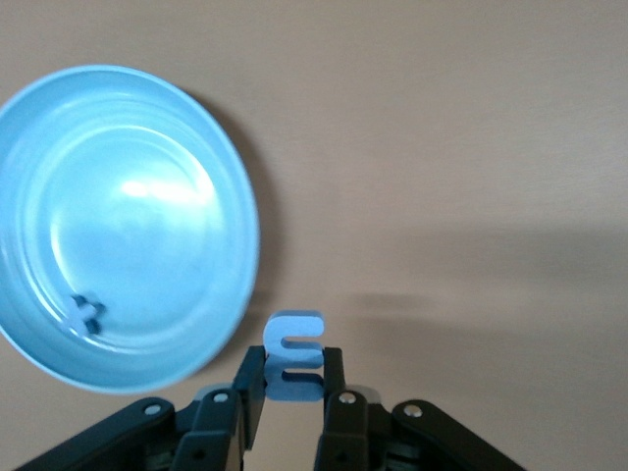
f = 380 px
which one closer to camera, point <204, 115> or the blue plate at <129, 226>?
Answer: point <204, 115>
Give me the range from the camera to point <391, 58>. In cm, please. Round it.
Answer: 22 cm
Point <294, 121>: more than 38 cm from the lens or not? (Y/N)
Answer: N
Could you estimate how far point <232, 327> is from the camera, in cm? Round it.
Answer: 22 cm
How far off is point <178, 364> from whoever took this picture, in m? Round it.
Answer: 0.23 m
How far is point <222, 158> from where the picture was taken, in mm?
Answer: 224 mm
